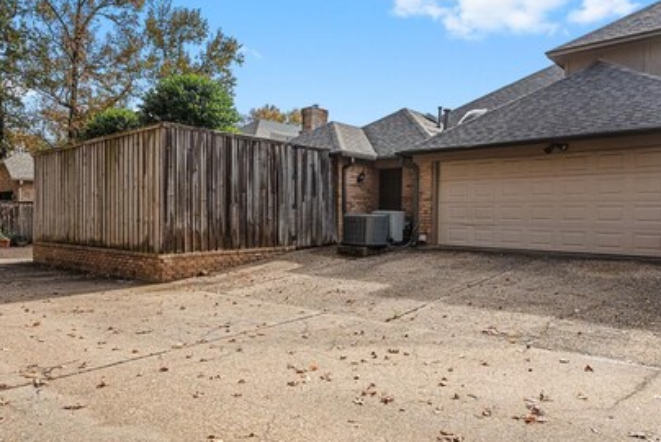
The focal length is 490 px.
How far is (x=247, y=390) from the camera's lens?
3.82 meters

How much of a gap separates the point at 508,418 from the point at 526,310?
360 cm

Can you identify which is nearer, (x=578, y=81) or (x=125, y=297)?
(x=125, y=297)

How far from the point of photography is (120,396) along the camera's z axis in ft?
12.0

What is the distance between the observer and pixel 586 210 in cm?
999

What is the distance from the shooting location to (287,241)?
11.9 meters

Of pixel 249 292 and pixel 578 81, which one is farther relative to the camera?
pixel 578 81

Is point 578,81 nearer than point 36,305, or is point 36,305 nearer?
point 36,305

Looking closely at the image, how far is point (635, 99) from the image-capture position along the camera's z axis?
10272mm

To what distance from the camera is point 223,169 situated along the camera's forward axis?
10.5 meters

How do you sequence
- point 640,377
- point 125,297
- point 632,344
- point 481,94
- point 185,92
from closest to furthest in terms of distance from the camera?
1. point 640,377
2. point 632,344
3. point 125,297
4. point 185,92
5. point 481,94

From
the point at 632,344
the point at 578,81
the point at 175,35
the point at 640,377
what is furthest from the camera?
the point at 175,35

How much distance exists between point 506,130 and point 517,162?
808mm

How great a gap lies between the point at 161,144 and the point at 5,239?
13.6 metres

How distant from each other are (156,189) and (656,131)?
360 inches

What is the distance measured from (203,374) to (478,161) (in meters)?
8.83

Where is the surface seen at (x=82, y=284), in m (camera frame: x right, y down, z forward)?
(-4.95, 1.25, 9.57)

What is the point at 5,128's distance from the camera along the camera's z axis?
25.5 meters

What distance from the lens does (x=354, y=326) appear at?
6026 millimetres

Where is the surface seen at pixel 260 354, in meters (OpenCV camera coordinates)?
(-0.70, 1.32, 4.85)

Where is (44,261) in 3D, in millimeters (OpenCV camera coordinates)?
(-7690, 1077, 12864)

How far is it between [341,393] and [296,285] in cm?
499

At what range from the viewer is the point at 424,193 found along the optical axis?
1219 centimetres
